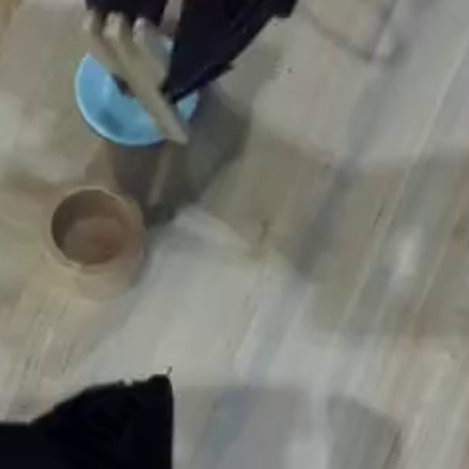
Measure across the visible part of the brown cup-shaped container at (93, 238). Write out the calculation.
Physical size ≈ 5.3 cm
Opposite edges: (46, 242), (143, 242)
Size in pixels = 143 - 46 = 97 px
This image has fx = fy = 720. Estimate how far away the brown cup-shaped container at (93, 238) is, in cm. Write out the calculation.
Distance from the camera = focal length · physical size / size in pixels = 720 · 5.3 / 97 = 39.3 cm
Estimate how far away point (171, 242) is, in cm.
45.7
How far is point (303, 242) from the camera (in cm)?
46.1
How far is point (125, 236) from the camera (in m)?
0.418
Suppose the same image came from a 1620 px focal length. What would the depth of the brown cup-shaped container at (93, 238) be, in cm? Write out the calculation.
Distance from the camera = focal length · physical size / size in pixels = 1620 · 5.3 / 97 = 88.5 cm
